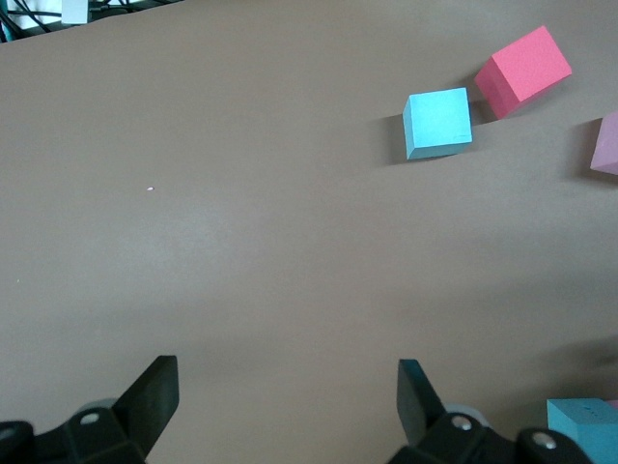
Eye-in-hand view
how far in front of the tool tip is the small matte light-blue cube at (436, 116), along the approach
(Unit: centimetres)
Roughly 25 cm
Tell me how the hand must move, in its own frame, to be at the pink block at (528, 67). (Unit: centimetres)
Right 24 cm; up 22 cm; forward 25 cm
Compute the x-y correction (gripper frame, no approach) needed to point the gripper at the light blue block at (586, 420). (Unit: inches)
Right 12 in; down 6 in
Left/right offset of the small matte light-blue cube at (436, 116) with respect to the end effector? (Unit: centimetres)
Right 14 cm
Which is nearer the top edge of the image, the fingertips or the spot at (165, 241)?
The spot at (165, 241)
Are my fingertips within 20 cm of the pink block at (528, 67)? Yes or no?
No
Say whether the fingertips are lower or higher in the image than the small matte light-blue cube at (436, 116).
Lower
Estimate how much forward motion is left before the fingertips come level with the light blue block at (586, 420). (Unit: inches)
Roughly 9 in
